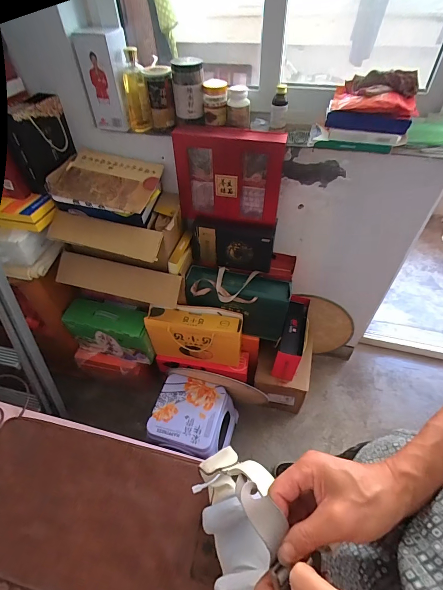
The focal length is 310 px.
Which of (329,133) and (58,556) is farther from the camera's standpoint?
(329,133)

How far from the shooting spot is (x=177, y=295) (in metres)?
1.152

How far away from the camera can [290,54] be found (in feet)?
6.057

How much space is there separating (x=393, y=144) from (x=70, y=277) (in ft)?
3.499

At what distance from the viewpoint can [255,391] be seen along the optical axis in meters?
1.160

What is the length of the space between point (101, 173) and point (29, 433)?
2.575 feet

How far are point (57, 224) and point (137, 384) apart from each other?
2.650ft

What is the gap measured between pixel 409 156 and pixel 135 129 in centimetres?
82.5

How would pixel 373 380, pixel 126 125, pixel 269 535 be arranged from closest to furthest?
pixel 269 535
pixel 126 125
pixel 373 380

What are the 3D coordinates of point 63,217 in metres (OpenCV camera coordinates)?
(-0.497, -0.244, 0.992)

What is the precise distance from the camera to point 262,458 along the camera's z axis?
129.3 centimetres

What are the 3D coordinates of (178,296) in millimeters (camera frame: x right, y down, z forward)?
(-157, 5, 1151)

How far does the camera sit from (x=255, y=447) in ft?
4.340

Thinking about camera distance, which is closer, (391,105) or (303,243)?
(391,105)

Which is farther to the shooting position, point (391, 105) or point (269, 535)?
point (391, 105)

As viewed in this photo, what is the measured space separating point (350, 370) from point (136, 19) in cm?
165.9

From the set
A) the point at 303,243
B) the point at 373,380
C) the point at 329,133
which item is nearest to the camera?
the point at 329,133

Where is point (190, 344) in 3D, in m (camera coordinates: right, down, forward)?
(-0.120, 0.190, 1.208)

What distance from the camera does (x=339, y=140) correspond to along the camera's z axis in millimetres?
863

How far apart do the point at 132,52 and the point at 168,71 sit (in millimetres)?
115

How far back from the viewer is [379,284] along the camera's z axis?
4.061 feet

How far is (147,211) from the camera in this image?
0.983 metres

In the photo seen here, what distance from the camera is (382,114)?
0.792 m
